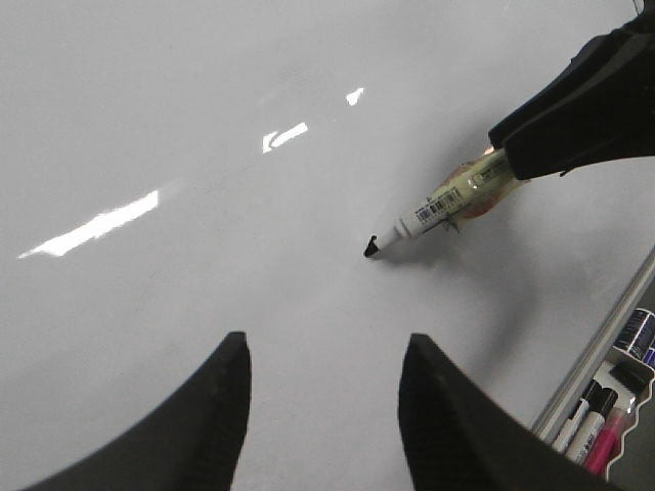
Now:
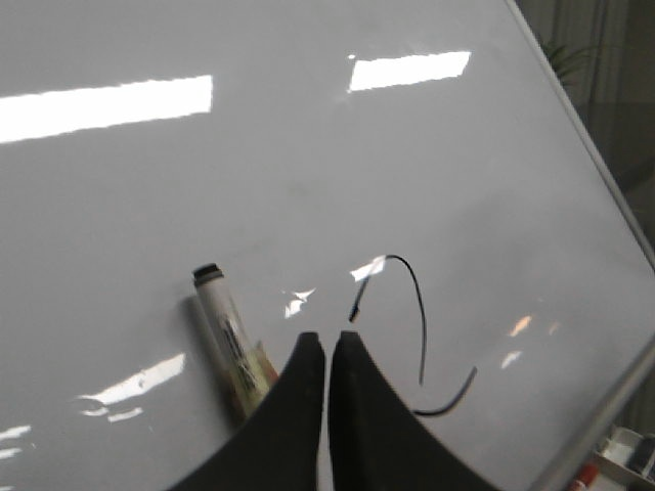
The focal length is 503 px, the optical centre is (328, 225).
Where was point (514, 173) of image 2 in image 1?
[558, 34]
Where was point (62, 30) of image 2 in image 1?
out of view
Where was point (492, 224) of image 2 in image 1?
hidden
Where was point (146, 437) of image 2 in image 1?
hidden
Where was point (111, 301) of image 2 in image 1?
[47, 278]
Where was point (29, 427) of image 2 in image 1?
out of view
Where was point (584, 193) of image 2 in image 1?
hidden
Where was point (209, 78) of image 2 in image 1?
out of view
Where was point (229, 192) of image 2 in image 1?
[204, 94]
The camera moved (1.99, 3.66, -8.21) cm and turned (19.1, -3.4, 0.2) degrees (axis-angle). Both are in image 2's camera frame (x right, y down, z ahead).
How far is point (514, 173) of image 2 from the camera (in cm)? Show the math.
Match in image 1: (558, 34)
Lens distortion: small
With the camera's turn undone = (558, 34) rotated by (-19.1, 3.4, -0.2) degrees = (578, 207)
Parallax in x = 578 − 514 = 64 px
Pixels from centre = 578 − 328 = 250 px
Depth = (focal length × move right − pixels from centre × move ahead) ÷ parallax = (503 × 1.99 − 250 × (-8.21)) ÷ 64 = (1000.97 − (-2052.5)) ÷ 64 = 3053.47 ÷ 64 = 47.7 cm
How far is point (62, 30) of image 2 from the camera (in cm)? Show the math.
Match in image 1: out of view, so can't triangulate
Estimated depth ≈ 27.1 cm
